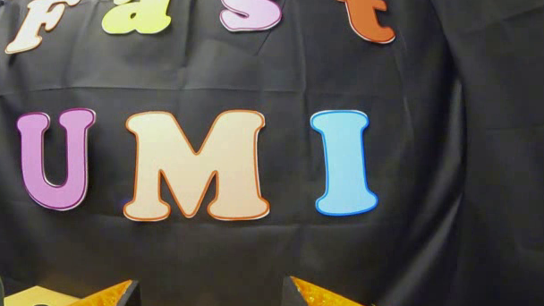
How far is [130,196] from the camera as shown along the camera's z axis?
0.669 m

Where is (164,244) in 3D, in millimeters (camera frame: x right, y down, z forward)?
(-270, 271, 669)

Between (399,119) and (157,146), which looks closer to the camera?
(157,146)

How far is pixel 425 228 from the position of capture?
0.793 meters

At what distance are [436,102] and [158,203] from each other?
3.032 feet

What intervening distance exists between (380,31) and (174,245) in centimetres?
100.5

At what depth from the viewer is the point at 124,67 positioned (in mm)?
735

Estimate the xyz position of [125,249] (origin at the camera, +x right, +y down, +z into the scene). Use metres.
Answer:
(-0.373, 0.291, 0.644)

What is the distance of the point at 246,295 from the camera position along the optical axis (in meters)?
0.679

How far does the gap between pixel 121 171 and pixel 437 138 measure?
0.954 m

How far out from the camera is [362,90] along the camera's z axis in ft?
2.720

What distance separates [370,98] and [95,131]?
0.806 meters

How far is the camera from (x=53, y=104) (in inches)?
26.23

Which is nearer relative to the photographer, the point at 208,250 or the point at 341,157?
the point at 208,250

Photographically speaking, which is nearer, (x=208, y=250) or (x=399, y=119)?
(x=208, y=250)

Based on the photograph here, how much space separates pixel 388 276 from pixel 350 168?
0.407 metres

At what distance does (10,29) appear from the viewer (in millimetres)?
687

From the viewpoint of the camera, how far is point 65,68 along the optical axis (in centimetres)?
69.6

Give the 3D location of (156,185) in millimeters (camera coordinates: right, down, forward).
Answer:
(-292, 95, 683)

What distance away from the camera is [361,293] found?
0.731m
